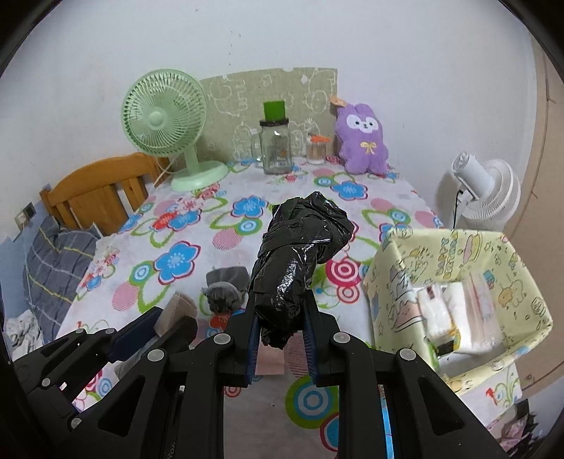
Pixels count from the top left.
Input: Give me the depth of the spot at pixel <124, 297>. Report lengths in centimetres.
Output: Around 27.1 centimetres.
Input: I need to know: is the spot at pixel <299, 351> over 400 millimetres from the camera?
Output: No.
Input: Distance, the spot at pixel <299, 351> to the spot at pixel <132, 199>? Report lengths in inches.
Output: Around 32.9 inches.
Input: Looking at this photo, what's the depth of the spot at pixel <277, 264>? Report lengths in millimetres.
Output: Around 111 millimetres.
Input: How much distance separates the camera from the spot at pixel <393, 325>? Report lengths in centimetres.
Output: Around 15.1 centimetres.
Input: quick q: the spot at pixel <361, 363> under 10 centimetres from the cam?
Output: Yes.
